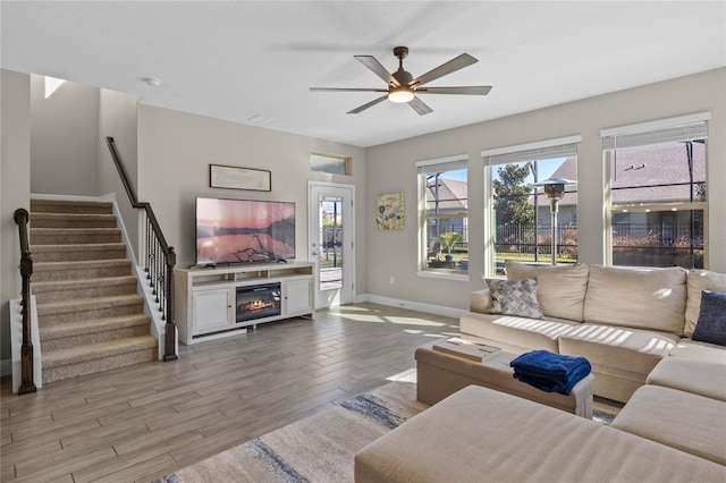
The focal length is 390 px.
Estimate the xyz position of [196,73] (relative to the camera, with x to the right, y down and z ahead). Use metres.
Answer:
(-1.57, -1.59, 3.65)

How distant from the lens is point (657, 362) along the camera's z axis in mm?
2578

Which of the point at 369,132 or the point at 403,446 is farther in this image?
the point at 369,132

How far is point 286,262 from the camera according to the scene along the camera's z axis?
18.5 feet

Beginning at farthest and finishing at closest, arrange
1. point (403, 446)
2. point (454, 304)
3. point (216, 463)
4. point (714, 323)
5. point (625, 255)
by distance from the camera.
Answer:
point (454, 304), point (625, 255), point (714, 323), point (216, 463), point (403, 446)

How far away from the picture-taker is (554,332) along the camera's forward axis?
3.16 m

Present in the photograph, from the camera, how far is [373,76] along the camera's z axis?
147 inches

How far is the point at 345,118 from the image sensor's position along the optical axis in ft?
16.8

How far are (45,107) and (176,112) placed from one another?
9.30ft

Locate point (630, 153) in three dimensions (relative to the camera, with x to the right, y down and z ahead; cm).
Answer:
(289, -95, 418)

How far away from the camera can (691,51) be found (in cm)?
325

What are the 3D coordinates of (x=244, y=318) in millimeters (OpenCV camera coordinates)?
(-1485, 959, 4836)

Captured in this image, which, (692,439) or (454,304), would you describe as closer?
(692,439)

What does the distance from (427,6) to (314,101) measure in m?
2.13

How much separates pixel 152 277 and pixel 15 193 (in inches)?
58.8

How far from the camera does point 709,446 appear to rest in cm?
148

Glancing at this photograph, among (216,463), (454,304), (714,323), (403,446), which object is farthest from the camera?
(454,304)

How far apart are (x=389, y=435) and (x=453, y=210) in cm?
462

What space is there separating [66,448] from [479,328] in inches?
124

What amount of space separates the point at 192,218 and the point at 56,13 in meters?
2.66

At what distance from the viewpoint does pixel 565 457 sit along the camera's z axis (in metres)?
1.34

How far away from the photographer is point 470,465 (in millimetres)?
1324

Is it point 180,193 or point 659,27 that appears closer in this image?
point 659,27
